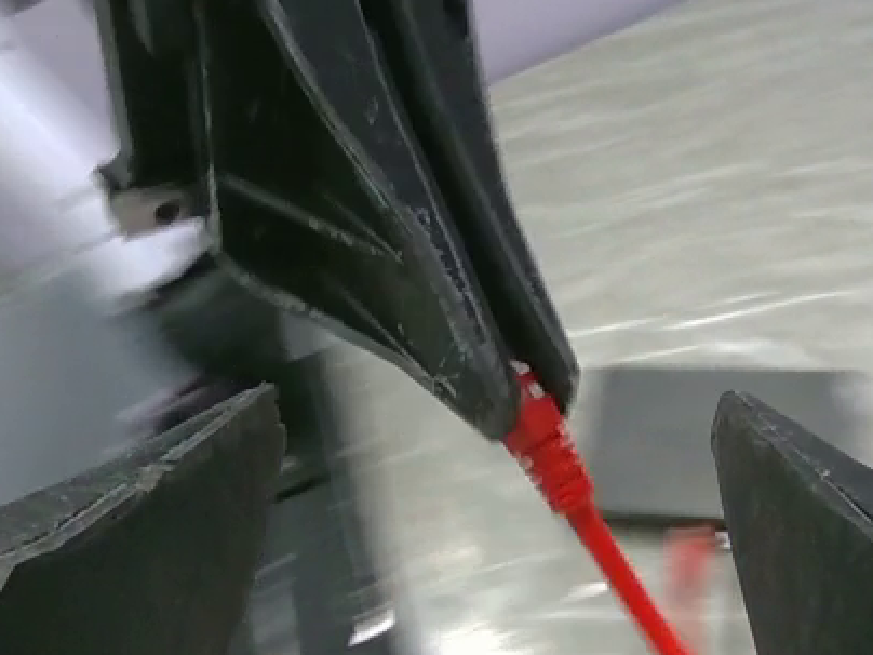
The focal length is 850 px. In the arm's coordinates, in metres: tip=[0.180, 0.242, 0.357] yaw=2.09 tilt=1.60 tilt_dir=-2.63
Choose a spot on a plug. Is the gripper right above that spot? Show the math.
Plug: pixel (545, 446)
Where the gripper would land: (537, 491)
Gap right in the image ≈ 0.004 m
Gap up in the image ≈ 0.007 m
Image right, in the arm's axes = (cos(yaw), sin(yaw)) = (cos(2.09), sin(2.09)) = (-0.496, 0.868)
Image up, in the arm's axes = (-sin(yaw), cos(yaw)) = (-0.868, -0.496)
Move = gap right × image right + gap up × image up = 0.004 × (-0.496, 0.868) + 0.007 × (-0.868, -0.496) = (-0.008, 0.000) m
Goal = tip + move = (0.180, 0.242) + (-0.008, 0.000) = (0.172, 0.242) m
Distance to move = √((-0.008)² + 0.000²) = 0.008 m
Lined up (within 0.02 m)? 0.008 < 0.02, so yes
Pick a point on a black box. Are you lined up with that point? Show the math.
Black box: pixel (681, 444)
Where the gripper would land: (537, 491)
Gap right in the image ≈ 0.009 m
Gap up in the image ≈ 0.189 m
Image right, in the arm's axes = (cos(yaw), sin(yaw)) = (cos(2.09), sin(2.09)) = (-0.496, 0.868)
Image up, in the arm's axes = (-sin(yaw), cos(yaw)) = (-0.868, -0.496)
Move = gap right × image right + gap up × image up = 0.009 × (-0.496, 0.868) + 0.189 × (-0.868, -0.496) = (-0.169, -0.086) m
Goal = tip + move = (0.180, 0.242) + (-0.169, -0.086) = (0.011, 0.156) m
Distance to move = √((-0.169)² + (-0.086)²) = 0.190 m
Lined up (within 0.02 m)? 0.190 ≥ 0.02, so no
